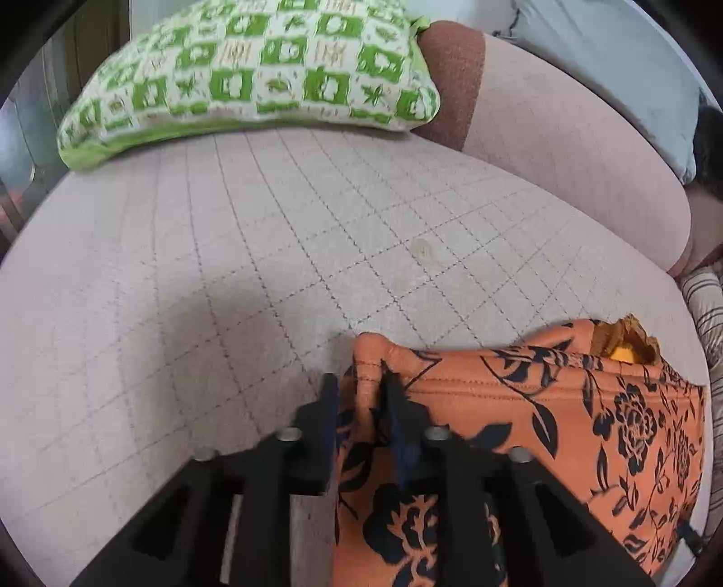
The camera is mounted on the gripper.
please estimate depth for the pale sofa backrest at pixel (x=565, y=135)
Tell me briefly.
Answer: The depth is 274 mm.
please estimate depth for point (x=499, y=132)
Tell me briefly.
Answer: The camera is 307 mm from point (x=499, y=132).
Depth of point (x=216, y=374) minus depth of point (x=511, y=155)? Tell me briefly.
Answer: Something like -195 mm.
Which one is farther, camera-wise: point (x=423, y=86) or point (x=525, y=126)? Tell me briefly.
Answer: That's point (x=525, y=126).
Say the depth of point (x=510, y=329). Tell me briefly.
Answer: Depth: 181 mm.
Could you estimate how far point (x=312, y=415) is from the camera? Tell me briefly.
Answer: Close to 89 mm.
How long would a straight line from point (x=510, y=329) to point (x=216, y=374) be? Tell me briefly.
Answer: Roughly 193 mm in a straight line.
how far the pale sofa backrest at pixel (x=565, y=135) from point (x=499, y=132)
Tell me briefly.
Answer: 118 mm
